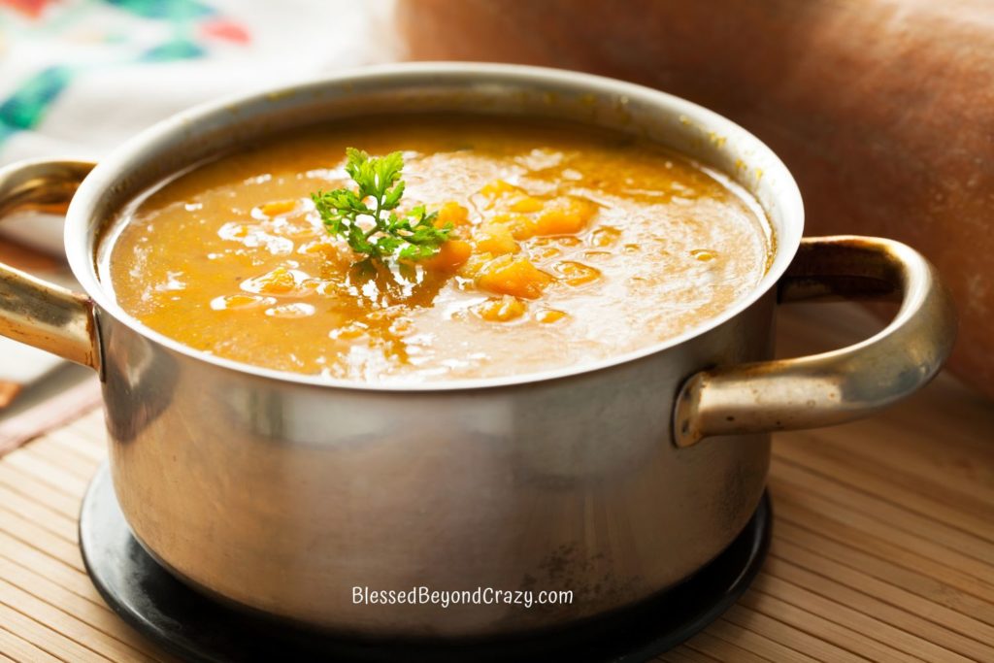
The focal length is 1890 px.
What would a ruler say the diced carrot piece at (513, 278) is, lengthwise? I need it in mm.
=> Somewhere around 18 mm.
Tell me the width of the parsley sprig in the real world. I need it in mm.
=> I'd put it at 31 mm.
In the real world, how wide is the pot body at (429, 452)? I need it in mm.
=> Something like 146 mm.
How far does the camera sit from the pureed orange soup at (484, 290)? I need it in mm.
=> The pureed orange soup at (484, 290) sits about 465 mm away.
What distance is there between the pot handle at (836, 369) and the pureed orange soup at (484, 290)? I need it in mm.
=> Best guess: 97 mm.
